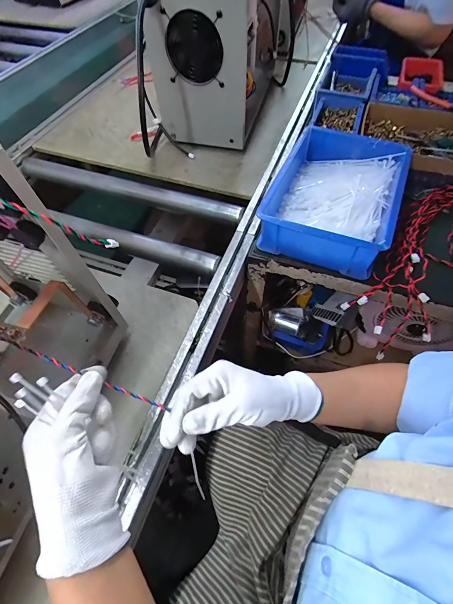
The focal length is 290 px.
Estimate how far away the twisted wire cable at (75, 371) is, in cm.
28.3
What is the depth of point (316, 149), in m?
0.499
